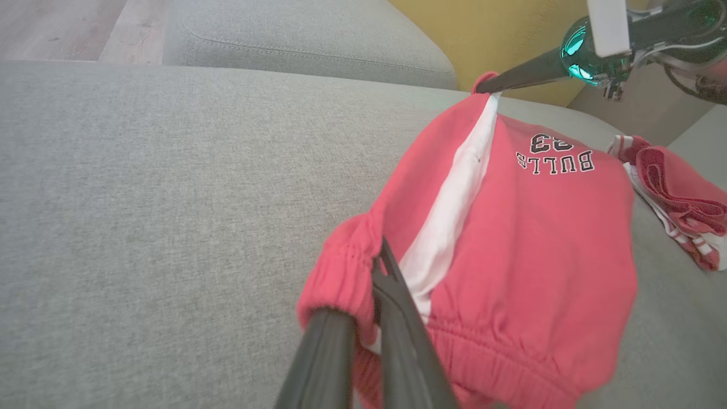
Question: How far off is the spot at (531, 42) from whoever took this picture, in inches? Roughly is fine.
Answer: 21 inches

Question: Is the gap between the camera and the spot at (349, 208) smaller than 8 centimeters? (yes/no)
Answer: no

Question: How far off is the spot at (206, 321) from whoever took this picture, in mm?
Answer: 121 millimeters

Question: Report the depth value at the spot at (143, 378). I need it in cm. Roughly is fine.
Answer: 10 centimeters

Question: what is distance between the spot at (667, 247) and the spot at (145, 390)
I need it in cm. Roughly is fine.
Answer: 43 centimeters

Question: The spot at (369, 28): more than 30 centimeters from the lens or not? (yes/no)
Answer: yes

